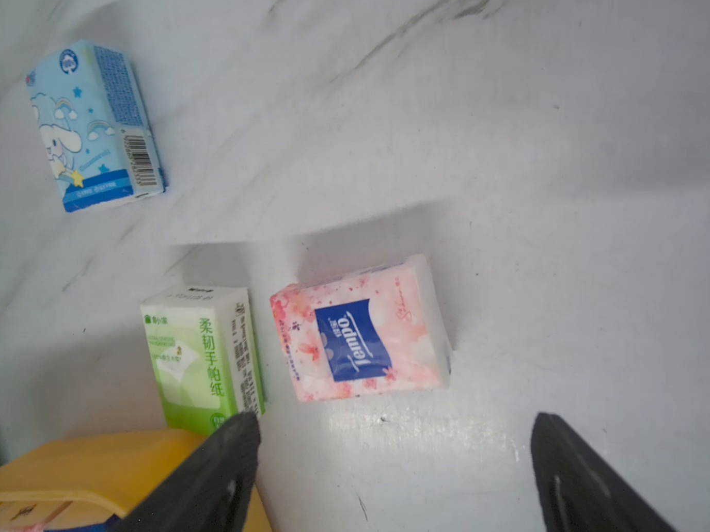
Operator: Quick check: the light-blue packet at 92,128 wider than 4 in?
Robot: no
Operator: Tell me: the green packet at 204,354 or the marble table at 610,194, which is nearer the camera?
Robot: the marble table
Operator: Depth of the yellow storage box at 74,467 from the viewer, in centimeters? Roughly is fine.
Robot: about 20 cm
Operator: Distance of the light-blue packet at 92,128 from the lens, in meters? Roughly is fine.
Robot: about 0.18 m
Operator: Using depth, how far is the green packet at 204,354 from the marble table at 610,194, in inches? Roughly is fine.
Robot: about 8 in
